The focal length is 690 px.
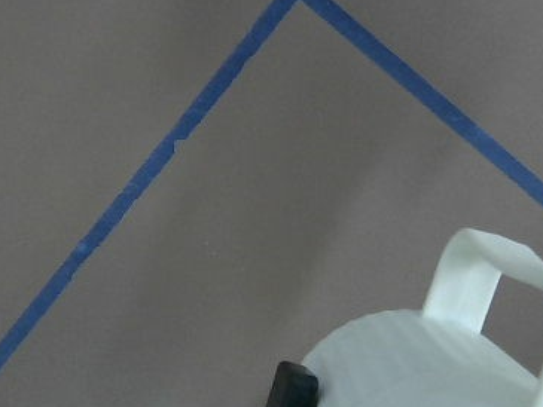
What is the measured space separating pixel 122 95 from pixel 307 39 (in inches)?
3.94

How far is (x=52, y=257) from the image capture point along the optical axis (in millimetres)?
385

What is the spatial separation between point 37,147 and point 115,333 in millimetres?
115

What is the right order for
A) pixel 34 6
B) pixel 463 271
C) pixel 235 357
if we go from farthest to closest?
pixel 235 357
pixel 34 6
pixel 463 271

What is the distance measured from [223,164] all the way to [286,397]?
195 mm

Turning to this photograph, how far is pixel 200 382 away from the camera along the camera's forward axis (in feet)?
1.338

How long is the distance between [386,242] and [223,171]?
98 mm

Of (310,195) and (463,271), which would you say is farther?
(310,195)

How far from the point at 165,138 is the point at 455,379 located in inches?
9.05

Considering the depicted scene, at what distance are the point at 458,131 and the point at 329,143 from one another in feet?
0.225

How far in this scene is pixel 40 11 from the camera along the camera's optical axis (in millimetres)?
349

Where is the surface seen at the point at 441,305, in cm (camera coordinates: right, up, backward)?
(5.6, -3.4, -22.8)

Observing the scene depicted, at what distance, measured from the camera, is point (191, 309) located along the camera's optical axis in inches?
15.55

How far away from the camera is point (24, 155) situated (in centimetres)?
36.9

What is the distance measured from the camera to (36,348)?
1.312 feet

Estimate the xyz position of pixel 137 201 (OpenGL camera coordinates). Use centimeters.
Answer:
(-7.3, 0.1, -37.7)

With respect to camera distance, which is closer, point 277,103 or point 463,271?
point 463,271

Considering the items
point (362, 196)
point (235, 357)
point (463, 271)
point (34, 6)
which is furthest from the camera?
point (235, 357)

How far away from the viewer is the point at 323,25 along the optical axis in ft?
1.161

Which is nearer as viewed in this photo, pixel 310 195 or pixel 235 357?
pixel 310 195

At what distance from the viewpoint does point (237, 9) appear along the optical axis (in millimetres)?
351

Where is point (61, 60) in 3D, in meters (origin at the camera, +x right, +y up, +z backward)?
(-0.108, 0.074, -0.356)

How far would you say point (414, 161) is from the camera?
37.4cm
